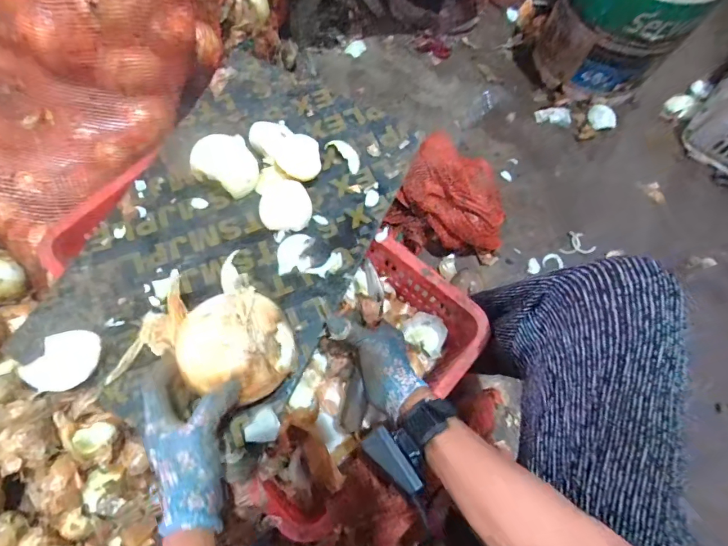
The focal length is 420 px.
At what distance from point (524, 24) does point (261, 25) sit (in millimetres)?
685

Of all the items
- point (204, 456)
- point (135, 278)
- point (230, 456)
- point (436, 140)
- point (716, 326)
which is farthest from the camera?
point (716, 326)

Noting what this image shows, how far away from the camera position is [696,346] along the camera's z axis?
1.003m

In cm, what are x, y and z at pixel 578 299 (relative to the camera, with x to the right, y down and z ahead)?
(18.7, 2.5, 37.7)

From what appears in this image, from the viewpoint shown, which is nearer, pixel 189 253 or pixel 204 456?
pixel 204 456

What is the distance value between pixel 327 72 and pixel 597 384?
950mm

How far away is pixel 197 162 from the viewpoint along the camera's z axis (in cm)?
54.4

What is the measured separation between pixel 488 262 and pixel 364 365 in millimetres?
497

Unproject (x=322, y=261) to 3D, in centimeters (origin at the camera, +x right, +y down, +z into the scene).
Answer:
(-5.6, -1.4, 54.1)

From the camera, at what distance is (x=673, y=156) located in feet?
3.372

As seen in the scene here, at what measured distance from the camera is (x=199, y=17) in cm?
81.6

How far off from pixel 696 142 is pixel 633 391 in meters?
1.026

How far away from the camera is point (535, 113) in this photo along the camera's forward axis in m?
1.054

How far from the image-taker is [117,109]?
27.68 inches

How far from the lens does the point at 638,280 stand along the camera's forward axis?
35.6 centimetres

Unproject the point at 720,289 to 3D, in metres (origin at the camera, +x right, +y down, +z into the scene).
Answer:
(0.728, 0.037, 0.901)

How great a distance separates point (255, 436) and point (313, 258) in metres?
0.227

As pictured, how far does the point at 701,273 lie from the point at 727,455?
14.03 inches

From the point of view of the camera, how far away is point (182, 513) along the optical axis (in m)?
0.317

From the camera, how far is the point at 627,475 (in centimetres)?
33.3

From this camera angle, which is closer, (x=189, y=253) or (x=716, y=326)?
(x=189, y=253)

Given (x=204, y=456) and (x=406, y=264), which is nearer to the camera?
(x=204, y=456)

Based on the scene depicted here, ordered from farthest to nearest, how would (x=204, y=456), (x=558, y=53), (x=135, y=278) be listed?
1. (x=558, y=53)
2. (x=135, y=278)
3. (x=204, y=456)
